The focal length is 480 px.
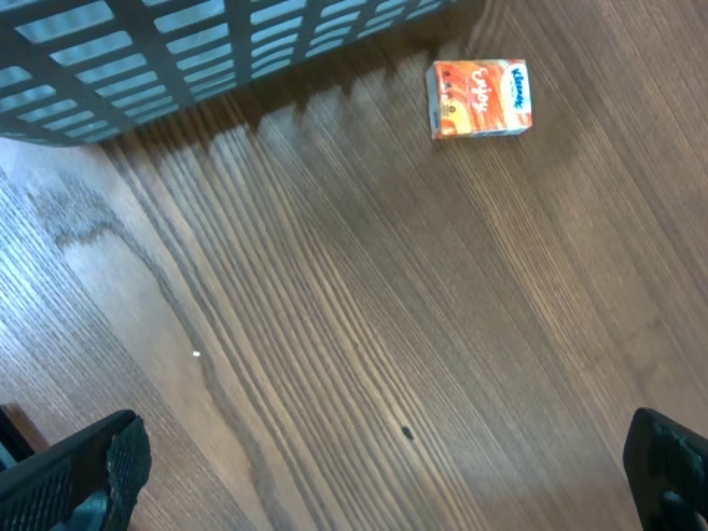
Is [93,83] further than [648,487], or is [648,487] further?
[93,83]

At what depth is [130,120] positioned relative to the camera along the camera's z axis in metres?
0.281

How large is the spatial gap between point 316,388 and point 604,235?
0.267 meters

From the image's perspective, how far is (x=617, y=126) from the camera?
0.390 m

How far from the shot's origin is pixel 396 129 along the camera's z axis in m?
0.360

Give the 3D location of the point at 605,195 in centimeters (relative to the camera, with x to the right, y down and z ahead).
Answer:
(21.2, -5.9, 38.9)

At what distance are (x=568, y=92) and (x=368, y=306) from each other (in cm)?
24.1

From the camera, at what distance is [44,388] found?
0.328 m

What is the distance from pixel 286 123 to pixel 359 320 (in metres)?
0.153

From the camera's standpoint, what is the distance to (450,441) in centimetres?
37.0

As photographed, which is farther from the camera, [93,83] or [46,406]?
[46,406]

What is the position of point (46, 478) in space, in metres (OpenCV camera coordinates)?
(-0.045, 0.031, 0.073)

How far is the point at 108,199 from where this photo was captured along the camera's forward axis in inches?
13.03

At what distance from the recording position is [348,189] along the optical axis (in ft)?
1.166

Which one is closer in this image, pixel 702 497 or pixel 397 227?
pixel 702 497

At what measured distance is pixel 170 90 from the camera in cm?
25.7

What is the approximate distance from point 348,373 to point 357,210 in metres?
0.122

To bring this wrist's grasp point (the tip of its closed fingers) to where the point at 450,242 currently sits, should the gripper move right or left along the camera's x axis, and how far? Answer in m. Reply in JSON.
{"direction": "right", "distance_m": 0.070}

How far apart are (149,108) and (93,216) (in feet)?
0.324

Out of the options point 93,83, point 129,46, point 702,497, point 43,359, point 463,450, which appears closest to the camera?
point 702,497

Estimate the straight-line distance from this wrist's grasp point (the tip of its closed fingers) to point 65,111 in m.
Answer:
0.214

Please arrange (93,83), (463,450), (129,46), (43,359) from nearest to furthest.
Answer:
(129,46), (93,83), (43,359), (463,450)

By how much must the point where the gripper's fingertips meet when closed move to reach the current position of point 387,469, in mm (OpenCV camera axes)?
(20, 122, 268)

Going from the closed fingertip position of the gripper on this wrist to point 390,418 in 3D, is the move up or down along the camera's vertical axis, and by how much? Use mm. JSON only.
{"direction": "down", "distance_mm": 82}

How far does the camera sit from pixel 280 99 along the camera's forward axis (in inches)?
13.65

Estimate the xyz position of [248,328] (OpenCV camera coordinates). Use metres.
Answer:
(-0.074, 0.045, 0.346)

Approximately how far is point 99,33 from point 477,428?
34.6 centimetres
